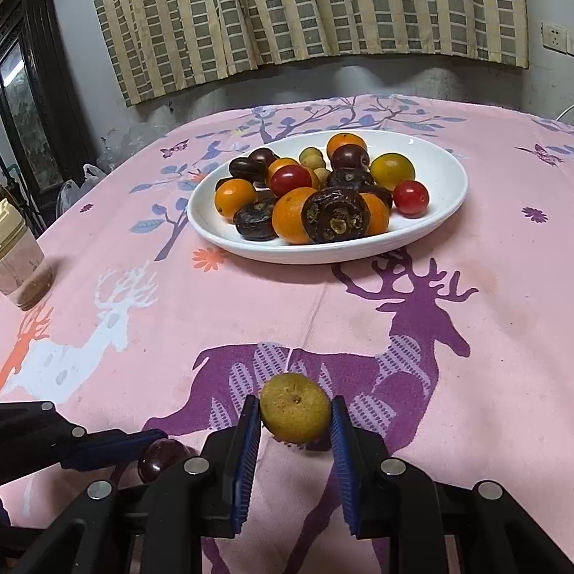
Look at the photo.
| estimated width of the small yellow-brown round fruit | 2.5 cm. |
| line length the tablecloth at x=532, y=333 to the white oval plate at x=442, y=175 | 17.6 cm. |
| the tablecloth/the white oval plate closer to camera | The tablecloth. |
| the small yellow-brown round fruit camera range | 11.0 cm. |
